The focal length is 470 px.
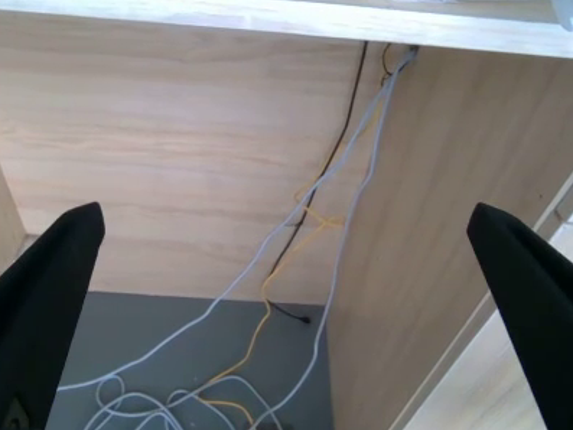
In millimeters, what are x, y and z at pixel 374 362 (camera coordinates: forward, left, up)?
(824, -151, -254)

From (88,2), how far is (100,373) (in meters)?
1.026

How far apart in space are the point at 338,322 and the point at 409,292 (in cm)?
44.6

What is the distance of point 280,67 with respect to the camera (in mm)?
824

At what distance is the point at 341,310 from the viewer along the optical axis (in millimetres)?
1084

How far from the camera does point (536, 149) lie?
43.2 cm

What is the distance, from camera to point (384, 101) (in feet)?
2.729

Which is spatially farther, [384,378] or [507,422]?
[384,378]

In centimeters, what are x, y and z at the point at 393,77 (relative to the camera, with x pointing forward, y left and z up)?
(79.0, -16.9, 21.6)

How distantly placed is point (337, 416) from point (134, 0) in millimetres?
997

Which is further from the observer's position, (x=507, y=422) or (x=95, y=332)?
(x=95, y=332)

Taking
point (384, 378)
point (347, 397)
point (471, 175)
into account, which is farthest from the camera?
point (347, 397)

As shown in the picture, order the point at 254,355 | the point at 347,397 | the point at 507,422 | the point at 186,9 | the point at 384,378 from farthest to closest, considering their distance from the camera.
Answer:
the point at 254,355 > the point at 347,397 > the point at 384,378 > the point at 507,422 > the point at 186,9

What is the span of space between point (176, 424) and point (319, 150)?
0.660m

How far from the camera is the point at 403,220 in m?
0.744

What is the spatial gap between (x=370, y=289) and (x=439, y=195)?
299 mm

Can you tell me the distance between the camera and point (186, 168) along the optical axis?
0.966 metres

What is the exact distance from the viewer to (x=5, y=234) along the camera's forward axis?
0.981 metres

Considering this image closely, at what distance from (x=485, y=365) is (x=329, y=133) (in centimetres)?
51.1

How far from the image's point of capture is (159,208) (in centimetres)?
103.7

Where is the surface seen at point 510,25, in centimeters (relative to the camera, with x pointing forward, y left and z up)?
(25.7, -11.3, 9.6)

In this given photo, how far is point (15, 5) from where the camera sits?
0.249 meters
